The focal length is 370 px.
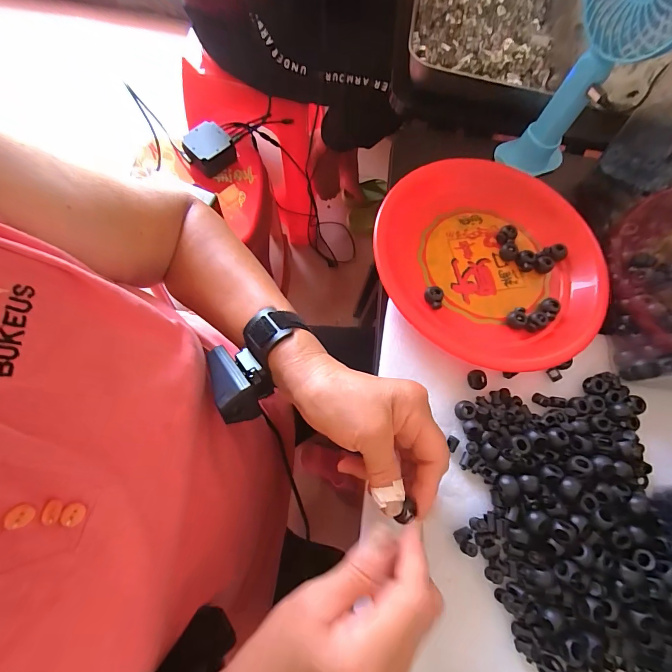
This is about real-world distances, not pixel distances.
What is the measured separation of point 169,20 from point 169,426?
1706mm

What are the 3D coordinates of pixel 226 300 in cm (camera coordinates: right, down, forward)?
(-9.4, -3.0, 31.8)

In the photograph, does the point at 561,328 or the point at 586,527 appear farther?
the point at 561,328

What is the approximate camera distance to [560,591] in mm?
279

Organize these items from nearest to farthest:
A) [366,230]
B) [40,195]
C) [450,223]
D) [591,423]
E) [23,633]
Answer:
[23,633] < [40,195] < [591,423] < [450,223] < [366,230]

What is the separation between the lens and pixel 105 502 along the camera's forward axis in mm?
214

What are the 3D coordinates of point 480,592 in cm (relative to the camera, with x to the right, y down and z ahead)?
(11.2, 20.0, 28.8)

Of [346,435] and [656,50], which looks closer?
[346,435]

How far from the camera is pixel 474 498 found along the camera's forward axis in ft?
1.018

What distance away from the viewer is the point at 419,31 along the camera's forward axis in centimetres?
46.3

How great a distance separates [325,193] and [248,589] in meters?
0.997

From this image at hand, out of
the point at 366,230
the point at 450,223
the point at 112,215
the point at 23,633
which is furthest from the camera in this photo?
the point at 366,230

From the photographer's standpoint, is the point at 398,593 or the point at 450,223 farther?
the point at 450,223

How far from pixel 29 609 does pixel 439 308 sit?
0.339 m

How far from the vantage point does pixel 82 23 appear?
1.338 metres

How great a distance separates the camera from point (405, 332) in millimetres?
345

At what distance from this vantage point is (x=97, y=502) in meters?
0.212

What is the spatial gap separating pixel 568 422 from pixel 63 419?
1.218 ft

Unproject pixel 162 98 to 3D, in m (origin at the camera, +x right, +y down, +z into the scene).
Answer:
(-0.705, -0.963, 1.502)

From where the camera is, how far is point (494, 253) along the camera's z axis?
38.5cm

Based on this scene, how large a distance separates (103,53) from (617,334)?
6.151 feet

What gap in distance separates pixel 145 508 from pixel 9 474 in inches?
3.05

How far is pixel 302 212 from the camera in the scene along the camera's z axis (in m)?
1.016
